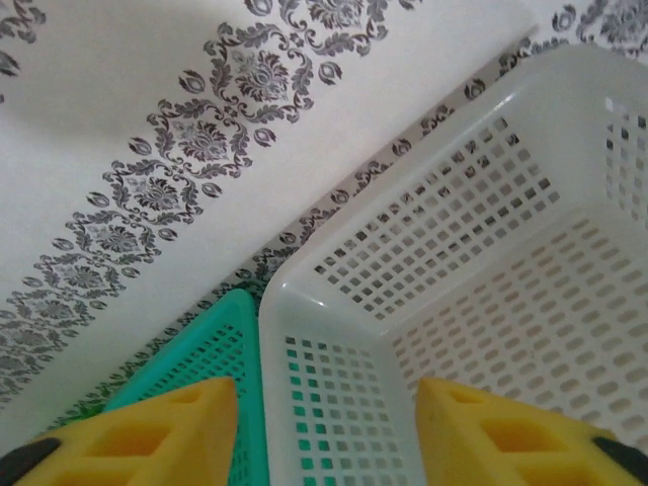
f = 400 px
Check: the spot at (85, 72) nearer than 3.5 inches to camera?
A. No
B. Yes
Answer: A
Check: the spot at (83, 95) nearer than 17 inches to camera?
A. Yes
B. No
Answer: A
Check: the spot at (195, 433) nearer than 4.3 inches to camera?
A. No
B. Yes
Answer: B
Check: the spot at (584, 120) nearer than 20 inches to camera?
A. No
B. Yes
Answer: B
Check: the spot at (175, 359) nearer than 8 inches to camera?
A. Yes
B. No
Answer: B
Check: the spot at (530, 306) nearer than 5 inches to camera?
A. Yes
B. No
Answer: B
